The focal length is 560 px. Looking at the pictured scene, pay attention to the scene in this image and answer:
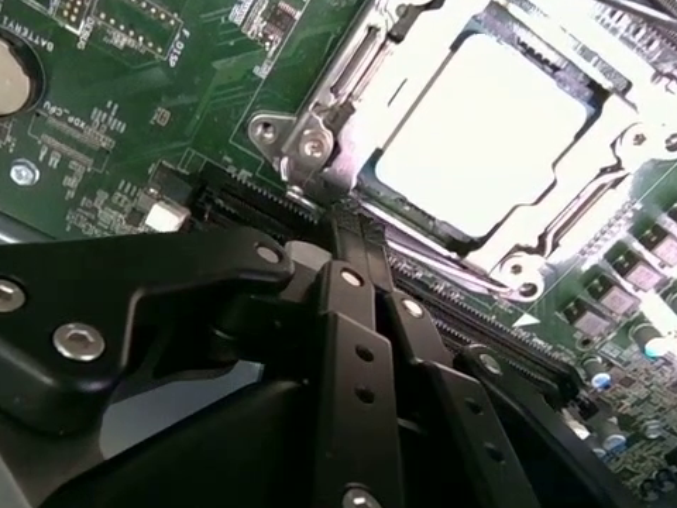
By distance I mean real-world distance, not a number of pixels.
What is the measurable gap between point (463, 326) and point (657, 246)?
60 mm

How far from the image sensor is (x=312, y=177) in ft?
0.500

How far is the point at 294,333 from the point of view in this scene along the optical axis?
0.108m

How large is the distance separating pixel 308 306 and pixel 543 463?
5.0 cm

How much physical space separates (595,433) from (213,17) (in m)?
0.189

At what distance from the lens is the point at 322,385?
0.079m

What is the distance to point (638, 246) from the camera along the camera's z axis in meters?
0.171

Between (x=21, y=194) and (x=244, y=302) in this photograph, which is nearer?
(x=244, y=302)

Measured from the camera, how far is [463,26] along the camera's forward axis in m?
0.133

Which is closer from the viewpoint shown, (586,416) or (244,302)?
(244,302)

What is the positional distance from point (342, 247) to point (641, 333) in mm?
113

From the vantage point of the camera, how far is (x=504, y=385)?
11.0cm

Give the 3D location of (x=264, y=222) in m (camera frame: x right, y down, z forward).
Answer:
(-0.021, -0.009, 0.160)

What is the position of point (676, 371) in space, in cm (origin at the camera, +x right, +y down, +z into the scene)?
(11.6, 4.1, 19.7)

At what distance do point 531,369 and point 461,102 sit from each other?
0.319ft

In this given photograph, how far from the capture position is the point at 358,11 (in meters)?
0.137

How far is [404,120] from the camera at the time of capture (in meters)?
0.143

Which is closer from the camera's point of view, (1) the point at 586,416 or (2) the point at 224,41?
(2) the point at 224,41

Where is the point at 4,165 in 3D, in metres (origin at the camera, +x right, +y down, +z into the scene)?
(-0.094, -0.025, 0.152)

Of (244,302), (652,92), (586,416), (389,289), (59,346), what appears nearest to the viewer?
(59,346)

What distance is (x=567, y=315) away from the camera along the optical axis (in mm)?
181

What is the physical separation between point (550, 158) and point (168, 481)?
0.126 m

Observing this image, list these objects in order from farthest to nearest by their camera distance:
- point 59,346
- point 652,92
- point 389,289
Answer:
point 652,92 → point 389,289 → point 59,346
